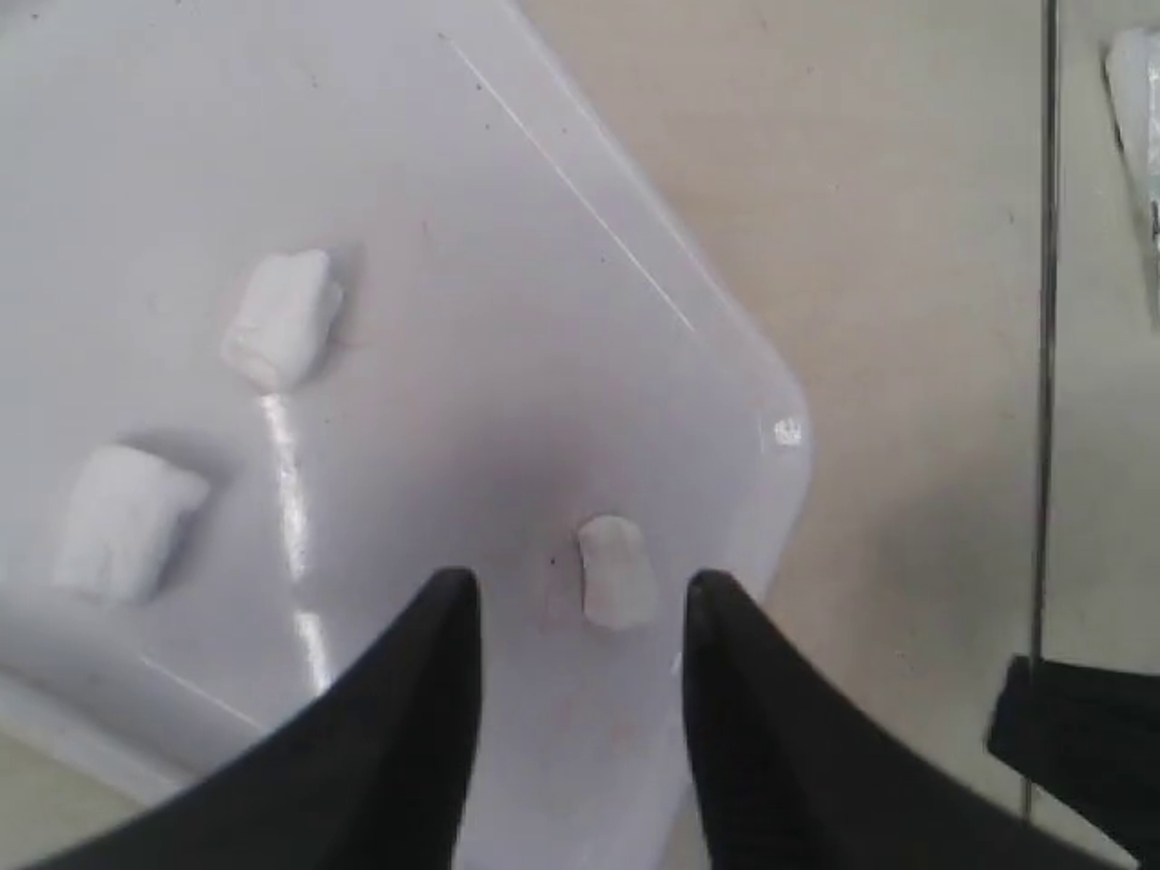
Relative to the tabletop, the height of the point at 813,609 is 0 centimeters.
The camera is 19 centimeters above the tabletop.
